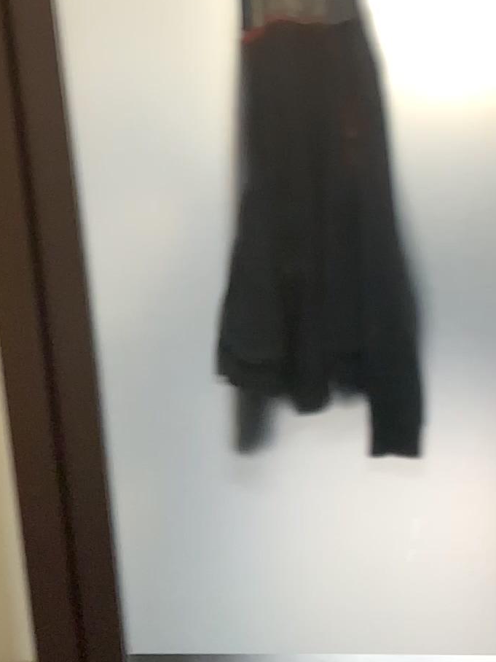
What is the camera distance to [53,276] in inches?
74.8

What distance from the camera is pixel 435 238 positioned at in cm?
182

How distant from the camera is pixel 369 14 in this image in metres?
1.75

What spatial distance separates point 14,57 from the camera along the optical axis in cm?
180

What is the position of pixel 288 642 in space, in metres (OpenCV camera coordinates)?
(0.07, 0.53, 2.00)

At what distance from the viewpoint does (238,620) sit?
2031mm

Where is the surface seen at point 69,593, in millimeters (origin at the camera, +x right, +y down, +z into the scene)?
(-307, 451, 2047)

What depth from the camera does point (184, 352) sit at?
6.33 ft

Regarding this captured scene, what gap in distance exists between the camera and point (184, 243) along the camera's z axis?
1878 mm

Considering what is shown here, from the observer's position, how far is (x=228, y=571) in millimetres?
2020

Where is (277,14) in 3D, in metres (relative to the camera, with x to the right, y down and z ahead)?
(0.05, -0.50, 1.80)

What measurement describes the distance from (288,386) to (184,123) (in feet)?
1.57

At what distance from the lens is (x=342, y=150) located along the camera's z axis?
1.82 m
